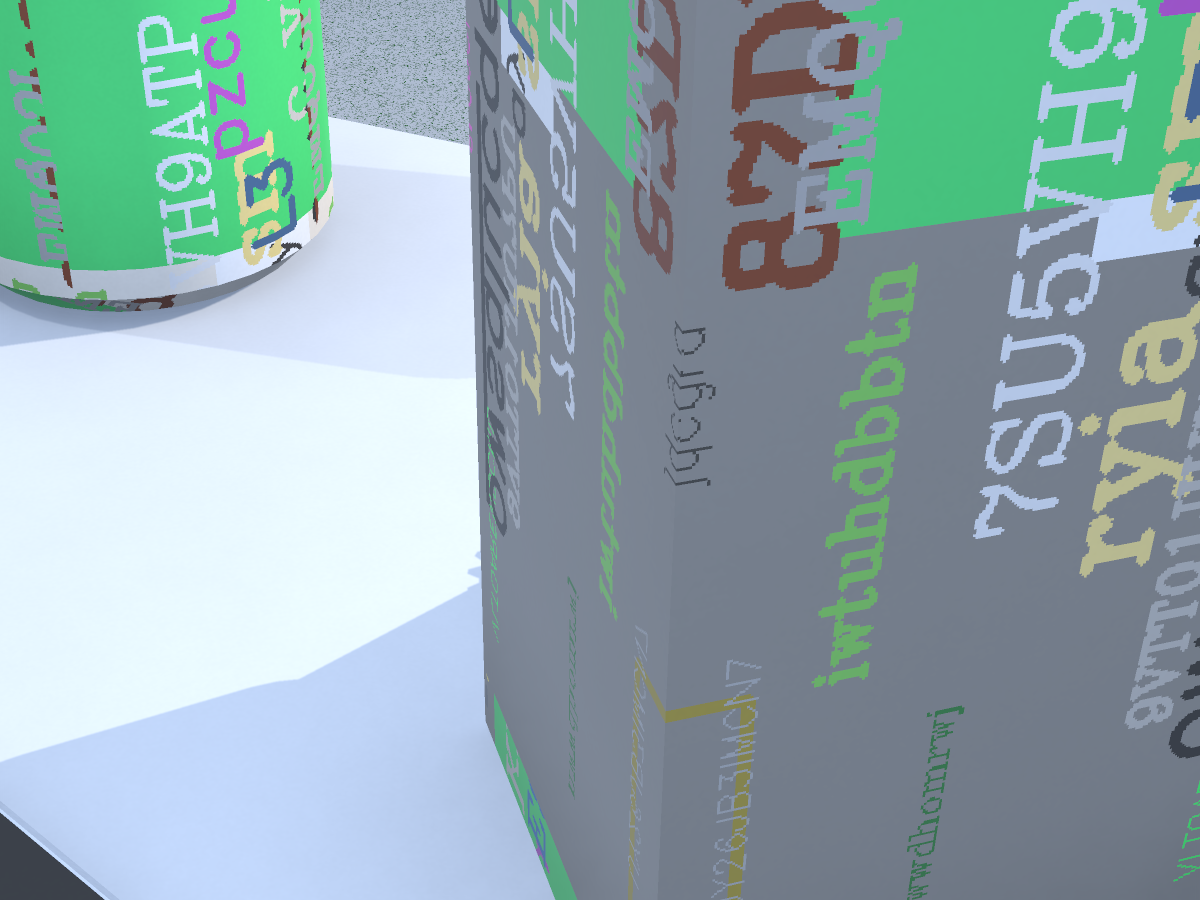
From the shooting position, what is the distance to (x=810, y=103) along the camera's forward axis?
5.67 inches

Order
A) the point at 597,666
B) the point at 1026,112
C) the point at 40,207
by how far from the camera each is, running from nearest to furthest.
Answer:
the point at 1026,112, the point at 597,666, the point at 40,207

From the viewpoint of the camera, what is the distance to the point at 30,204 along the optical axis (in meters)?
0.343

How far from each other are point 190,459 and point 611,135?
6.90 inches

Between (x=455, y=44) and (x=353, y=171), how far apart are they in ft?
8.415

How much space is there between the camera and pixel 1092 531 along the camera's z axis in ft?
0.588

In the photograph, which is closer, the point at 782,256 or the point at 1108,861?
the point at 782,256

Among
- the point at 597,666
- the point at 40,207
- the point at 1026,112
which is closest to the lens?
the point at 1026,112

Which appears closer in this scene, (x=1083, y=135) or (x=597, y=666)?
(x=1083, y=135)

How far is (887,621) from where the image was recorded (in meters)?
0.177

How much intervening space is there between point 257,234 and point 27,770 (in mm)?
132

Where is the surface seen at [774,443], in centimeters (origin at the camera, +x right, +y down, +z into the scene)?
(1.5, -0.1, 16.1)

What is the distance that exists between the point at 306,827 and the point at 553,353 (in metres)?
0.088

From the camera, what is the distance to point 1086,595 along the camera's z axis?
0.603ft

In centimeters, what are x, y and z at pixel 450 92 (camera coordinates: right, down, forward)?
(-21.8, -52.2, 275.8)

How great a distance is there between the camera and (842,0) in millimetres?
140

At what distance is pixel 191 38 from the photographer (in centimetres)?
33.0

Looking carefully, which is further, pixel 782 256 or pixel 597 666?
pixel 597 666

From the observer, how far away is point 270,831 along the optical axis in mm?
249

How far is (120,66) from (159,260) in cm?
3.8

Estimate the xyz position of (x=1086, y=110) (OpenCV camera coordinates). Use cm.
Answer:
(3.9, -2.7, 15.2)

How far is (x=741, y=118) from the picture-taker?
5.63 inches
